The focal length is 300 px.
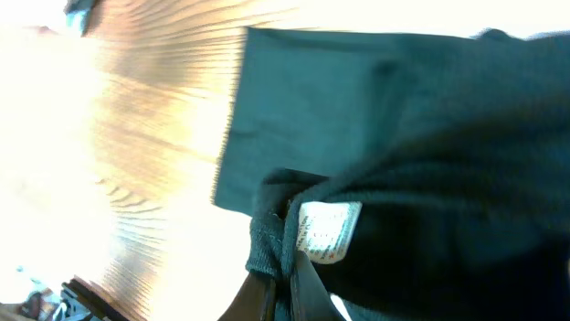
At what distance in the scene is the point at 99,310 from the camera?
46.5cm

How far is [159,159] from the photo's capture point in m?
0.403

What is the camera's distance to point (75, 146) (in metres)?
0.494

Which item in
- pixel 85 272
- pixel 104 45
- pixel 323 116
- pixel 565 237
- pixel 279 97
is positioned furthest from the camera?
pixel 85 272

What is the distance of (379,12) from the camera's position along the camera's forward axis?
26.1 centimetres

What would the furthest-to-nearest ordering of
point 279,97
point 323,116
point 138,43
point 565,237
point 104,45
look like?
point 104,45 → point 138,43 → point 279,97 → point 323,116 → point 565,237

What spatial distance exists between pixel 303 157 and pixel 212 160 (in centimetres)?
12.4

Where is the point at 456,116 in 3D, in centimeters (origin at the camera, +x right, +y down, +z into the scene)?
(13.2, -3.4, 22.7)

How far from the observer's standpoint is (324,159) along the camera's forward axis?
287 mm

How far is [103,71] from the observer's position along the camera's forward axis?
0.443m

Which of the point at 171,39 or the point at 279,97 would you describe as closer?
the point at 279,97

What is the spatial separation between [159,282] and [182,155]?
193 millimetres

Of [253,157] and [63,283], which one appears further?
[63,283]

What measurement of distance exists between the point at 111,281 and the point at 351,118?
0.464 m

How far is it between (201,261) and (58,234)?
35.3 centimetres

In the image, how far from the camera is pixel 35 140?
55.4 cm

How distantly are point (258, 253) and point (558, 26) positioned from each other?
0.866 ft

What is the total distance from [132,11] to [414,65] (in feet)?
1.240

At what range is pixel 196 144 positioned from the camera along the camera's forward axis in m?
0.370

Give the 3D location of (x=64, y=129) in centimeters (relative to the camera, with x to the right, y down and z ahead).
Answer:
(-38.3, -5.4, 50.5)

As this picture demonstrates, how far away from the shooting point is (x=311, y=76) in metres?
0.292

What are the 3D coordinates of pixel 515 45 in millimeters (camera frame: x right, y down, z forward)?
(171, -85, 218)

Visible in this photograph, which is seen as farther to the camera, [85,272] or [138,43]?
[85,272]
